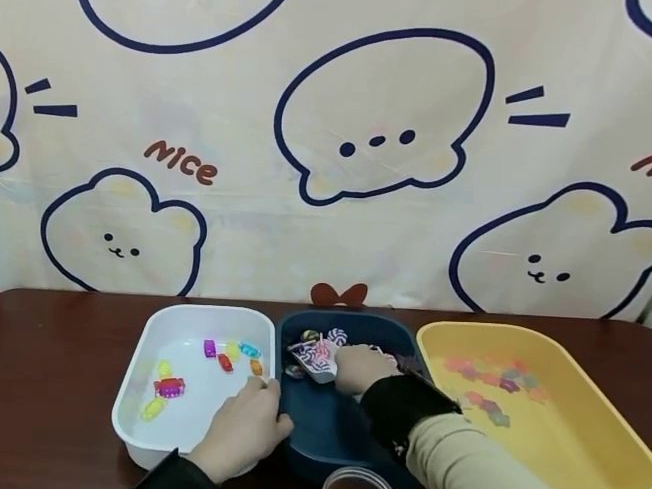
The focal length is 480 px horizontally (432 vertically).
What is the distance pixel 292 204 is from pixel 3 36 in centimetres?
46.6

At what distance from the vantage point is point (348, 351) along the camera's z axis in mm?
519

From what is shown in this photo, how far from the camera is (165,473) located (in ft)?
1.101

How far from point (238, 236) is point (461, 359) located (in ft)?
1.180

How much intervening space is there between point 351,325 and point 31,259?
20.26 inches

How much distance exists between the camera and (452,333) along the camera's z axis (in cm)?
67.5

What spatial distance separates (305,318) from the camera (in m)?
0.640

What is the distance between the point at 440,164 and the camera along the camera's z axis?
0.728 metres

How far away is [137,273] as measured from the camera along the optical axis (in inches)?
28.56

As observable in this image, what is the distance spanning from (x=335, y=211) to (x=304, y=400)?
313 millimetres

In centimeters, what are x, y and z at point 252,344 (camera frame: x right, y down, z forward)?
(-10.0, 15.5, 65.6)

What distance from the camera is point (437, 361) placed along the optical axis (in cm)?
68.0

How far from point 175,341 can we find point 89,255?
23.0cm

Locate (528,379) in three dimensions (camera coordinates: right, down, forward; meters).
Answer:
(0.241, 0.184, 0.659)

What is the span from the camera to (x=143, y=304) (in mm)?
762

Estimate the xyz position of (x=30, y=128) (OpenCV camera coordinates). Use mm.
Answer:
(-406, -182, 598)

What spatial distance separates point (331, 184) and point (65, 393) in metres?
0.486

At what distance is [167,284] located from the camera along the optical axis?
2.417 feet
